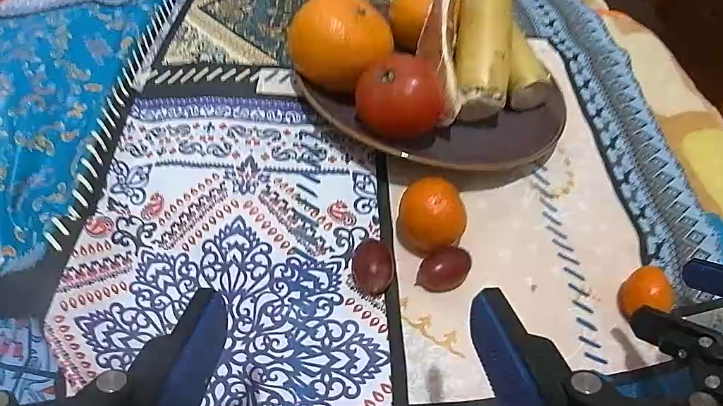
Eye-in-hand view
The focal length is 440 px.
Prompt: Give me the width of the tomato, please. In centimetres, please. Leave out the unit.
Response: 5.0

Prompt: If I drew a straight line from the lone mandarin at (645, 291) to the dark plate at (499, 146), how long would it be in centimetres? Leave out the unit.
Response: 12.7

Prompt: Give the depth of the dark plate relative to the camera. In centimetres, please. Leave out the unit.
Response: 26.1

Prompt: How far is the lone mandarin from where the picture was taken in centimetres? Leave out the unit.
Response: 19.2

